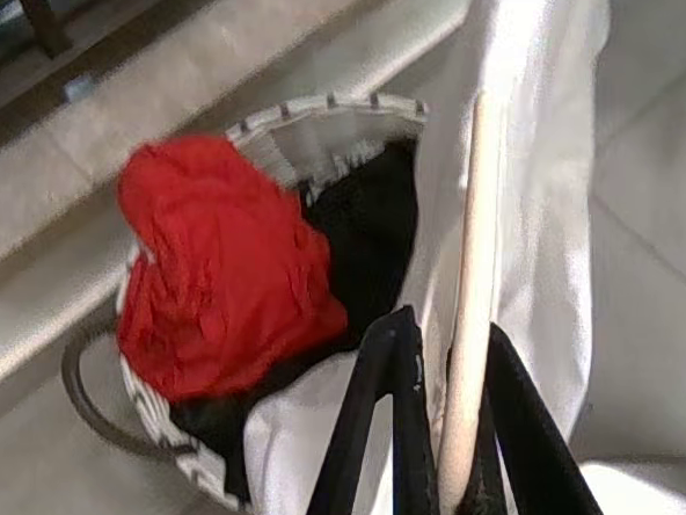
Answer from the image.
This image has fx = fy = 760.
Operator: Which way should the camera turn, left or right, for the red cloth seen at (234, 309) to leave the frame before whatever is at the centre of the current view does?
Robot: Right
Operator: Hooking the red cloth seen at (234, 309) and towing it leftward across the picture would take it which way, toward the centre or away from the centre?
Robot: Away from the centre
